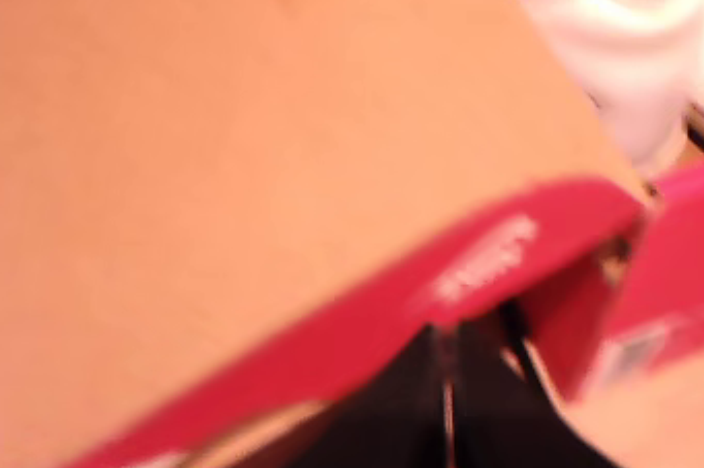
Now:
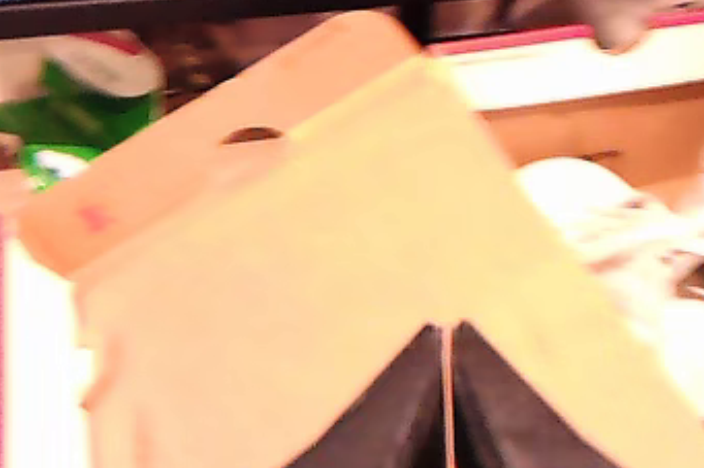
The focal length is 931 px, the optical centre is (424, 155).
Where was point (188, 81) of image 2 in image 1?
out of view
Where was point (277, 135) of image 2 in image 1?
out of view
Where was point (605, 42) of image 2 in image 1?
out of view
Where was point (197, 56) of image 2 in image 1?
out of view
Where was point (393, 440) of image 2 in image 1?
on the gripper
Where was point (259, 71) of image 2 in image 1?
out of view
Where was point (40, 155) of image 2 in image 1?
out of view
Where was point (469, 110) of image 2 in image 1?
out of view
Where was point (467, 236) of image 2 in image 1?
out of view
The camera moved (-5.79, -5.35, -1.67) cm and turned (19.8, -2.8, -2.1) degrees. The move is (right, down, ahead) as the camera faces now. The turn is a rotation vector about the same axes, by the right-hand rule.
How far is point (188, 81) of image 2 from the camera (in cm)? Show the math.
Match in image 1: out of view, so can't triangulate
Estimated depth ≈ 62.1 cm
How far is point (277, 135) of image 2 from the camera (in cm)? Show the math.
Match in image 1: out of view, so can't triangulate
Estimated depth ≈ 45.9 cm
